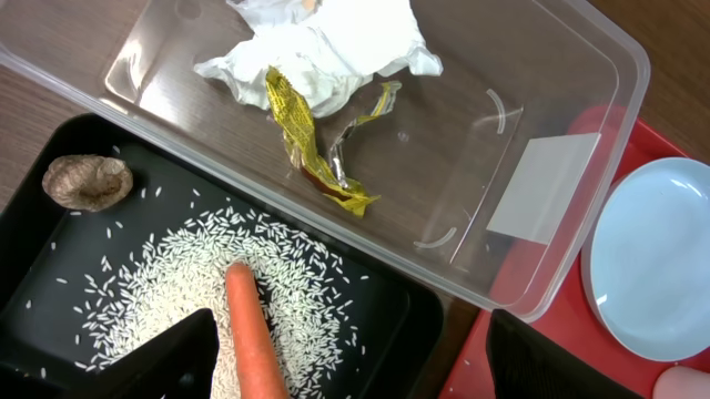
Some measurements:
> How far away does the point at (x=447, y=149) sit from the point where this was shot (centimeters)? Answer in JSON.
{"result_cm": 29.7}
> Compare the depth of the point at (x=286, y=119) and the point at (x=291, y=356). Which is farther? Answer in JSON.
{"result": "point at (x=291, y=356)"}
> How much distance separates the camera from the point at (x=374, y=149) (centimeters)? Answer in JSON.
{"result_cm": 28.3}
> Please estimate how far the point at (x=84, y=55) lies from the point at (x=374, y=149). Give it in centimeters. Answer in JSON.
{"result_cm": 20.9}
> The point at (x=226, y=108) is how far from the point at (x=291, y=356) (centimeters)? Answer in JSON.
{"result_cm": 18.8}
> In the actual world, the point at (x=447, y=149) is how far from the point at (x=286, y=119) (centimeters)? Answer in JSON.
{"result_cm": 14.2}
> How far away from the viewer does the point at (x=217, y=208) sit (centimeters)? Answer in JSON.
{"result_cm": 25.6}
